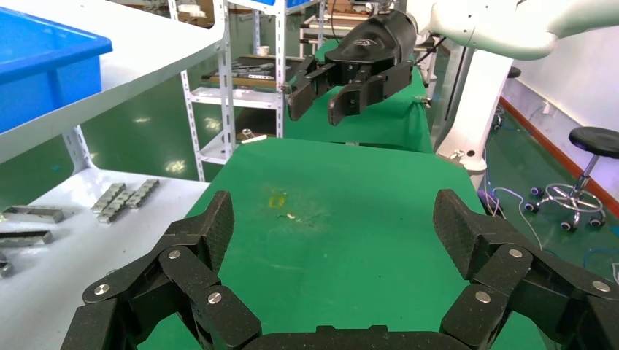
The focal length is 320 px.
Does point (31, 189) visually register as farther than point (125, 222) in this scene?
Yes

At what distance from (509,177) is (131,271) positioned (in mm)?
2800

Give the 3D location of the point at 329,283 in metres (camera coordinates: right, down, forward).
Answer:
(0.030, 0.162, 0.491)

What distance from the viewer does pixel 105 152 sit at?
2.384m

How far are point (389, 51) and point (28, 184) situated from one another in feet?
8.312

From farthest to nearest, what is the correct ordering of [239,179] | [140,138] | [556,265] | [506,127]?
[506,127]
[140,138]
[239,179]
[556,265]

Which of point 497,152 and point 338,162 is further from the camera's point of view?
point 497,152

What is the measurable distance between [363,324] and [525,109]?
3.545m

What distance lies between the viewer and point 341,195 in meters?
0.681

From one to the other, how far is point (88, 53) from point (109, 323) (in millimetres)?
360

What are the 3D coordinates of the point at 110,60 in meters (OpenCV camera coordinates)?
(-0.308, -0.182, 0.485)

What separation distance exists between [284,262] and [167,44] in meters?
0.448

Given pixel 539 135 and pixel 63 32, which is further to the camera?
pixel 539 135

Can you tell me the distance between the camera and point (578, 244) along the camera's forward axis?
1.863 metres

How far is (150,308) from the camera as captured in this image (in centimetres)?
10.0

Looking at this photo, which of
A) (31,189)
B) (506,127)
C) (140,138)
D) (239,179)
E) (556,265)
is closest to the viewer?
(556,265)

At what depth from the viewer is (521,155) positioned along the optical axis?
2710mm

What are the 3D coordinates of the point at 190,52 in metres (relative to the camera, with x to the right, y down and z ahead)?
(-0.209, -0.219, 0.548)

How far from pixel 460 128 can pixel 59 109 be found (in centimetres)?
181.1

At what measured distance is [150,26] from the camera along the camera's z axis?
631mm

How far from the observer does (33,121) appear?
296 mm

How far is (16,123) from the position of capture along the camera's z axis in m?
0.290

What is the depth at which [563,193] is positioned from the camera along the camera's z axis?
2.152 m
